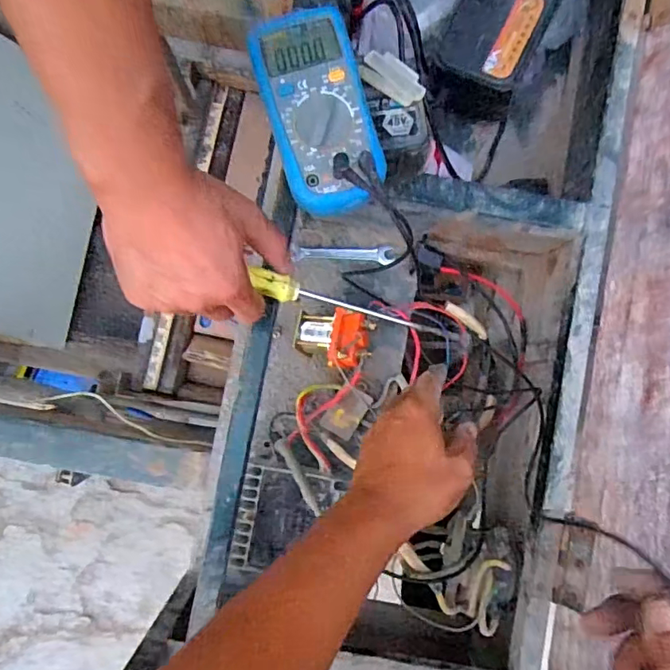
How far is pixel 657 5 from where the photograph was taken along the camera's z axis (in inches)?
18.04

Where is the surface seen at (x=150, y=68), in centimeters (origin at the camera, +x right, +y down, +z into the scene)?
(-9.8, -14.3, 27.5)

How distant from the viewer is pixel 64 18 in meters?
0.246

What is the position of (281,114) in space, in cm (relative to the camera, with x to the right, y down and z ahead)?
(-3.7, -15.1, 35.3)

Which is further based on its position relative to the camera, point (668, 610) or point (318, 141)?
point (318, 141)

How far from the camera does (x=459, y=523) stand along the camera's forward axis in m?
0.527

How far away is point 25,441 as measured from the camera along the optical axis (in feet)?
1.928

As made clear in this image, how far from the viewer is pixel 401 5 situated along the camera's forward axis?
519 mm

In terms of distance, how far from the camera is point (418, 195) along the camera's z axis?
461 millimetres

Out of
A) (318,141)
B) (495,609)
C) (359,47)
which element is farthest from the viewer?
(359,47)

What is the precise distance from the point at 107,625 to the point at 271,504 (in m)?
0.868

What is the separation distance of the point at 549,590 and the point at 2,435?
0.586 metres

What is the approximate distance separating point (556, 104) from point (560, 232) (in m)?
0.224

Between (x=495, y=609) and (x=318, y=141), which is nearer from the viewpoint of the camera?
(x=318, y=141)

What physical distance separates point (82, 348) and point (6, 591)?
0.655 metres

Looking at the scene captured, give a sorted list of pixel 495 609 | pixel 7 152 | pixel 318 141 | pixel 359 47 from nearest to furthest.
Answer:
pixel 318 141 < pixel 495 609 < pixel 359 47 < pixel 7 152

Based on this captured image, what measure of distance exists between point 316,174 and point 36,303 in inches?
25.80

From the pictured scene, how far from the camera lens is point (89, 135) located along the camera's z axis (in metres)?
0.288

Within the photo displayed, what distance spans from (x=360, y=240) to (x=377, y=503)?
1.104 ft

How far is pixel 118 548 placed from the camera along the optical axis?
114.0cm

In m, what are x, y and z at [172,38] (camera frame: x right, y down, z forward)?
(-0.202, -0.369, 0.641)

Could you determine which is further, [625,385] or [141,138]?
[625,385]

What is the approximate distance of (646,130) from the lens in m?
0.448
